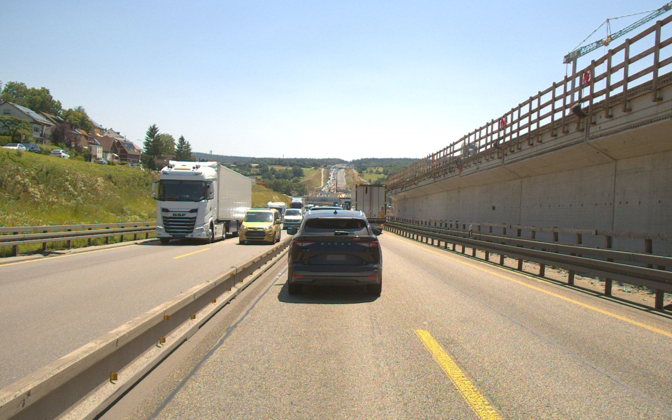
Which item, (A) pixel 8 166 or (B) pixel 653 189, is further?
(A) pixel 8 166

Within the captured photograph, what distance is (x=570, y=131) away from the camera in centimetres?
2137

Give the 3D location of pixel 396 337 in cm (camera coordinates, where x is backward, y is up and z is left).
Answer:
(-754, -153, -76)

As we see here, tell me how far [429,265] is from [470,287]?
19.8 feet

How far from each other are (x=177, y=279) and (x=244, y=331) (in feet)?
21.8

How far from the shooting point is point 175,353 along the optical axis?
664 cm

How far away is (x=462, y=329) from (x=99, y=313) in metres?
5.37

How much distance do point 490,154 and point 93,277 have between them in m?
22.6

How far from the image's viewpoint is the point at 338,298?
11.0m

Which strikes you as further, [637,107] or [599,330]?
[637,107]

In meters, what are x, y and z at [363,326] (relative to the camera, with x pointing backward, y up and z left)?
(-8.34, -1.53, -0.38)

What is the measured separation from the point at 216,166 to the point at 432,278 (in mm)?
19734

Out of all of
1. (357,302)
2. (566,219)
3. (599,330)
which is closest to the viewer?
(599,330)

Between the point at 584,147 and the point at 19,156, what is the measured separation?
5470cm

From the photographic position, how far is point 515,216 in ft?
101

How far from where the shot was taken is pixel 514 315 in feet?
30.7

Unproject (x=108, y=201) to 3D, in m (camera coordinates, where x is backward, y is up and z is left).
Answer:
(-66.73, 0.88, 25.04)

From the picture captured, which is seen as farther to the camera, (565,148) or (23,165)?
(23,165)

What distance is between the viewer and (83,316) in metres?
8.82

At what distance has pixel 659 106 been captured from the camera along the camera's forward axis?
1554cm

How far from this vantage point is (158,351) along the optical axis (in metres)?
6.18

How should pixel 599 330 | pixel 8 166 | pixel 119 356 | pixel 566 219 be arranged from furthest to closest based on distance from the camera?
pixel 8 166
pixel 566 219
pixel 599 330
pixel 119 356

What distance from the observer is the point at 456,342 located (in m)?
7.19
